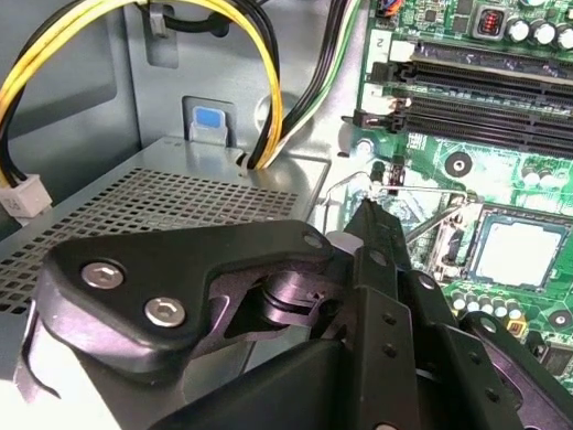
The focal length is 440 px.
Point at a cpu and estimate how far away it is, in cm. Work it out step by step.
Location: (519, 249)
Opposite edges: (475, 245), (554, 258)
Apparent size = √((554 - 475)² + (258 - 245)²) = 80 px
Actual size ≈ 3.8 cm
Depth = focal length × actual size / apparent size = 440 × 3.8 / 80 = 20.9 cm
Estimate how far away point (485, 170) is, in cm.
19.8
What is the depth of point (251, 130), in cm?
21.3
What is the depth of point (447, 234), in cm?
21.6
